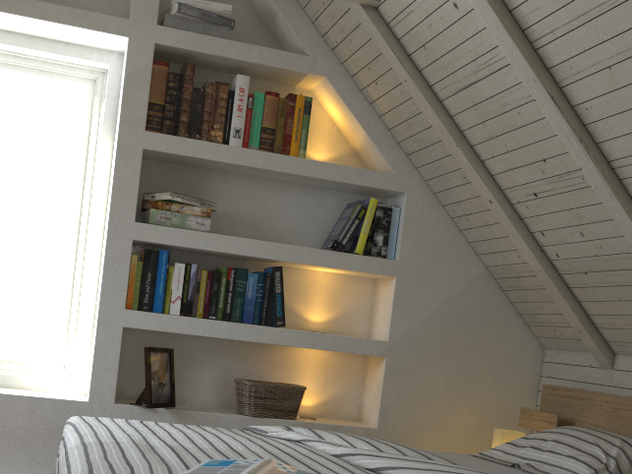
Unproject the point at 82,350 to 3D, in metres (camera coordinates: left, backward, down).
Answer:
(0.90, -3.28, 0.43)

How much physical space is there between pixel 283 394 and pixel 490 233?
3.27ft

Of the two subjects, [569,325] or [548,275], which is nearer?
[548,275]

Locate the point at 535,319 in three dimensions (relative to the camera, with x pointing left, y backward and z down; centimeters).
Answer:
(-88, -350, 33)

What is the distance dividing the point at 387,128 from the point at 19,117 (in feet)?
4.73

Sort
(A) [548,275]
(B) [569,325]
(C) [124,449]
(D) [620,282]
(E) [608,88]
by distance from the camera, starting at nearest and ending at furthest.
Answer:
(C) [124,449] < (E) [608,88] < (D) [620,282] < (A) [548,275] < (B) [569,325]

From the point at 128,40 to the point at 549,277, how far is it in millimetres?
1729

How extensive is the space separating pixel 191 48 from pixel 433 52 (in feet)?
3.08

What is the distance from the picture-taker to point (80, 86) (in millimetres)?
3523

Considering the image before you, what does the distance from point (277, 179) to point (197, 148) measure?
0.39m

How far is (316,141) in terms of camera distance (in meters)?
3.62

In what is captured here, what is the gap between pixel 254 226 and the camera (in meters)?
3.51

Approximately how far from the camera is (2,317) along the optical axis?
336cm

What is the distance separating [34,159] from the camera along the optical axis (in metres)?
3.45

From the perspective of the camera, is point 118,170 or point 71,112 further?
point 71,112

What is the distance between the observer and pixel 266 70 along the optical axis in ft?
11.3

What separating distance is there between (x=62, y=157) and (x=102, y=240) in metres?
0.40

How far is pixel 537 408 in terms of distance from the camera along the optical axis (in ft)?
11.7

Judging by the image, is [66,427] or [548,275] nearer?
[66,427]

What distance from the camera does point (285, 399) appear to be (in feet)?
10.8

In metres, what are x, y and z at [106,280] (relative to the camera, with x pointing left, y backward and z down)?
(0.76, -3.13, 0.16)

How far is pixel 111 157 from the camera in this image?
3377 mm

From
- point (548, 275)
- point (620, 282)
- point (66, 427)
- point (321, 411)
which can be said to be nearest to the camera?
point (66, 427)
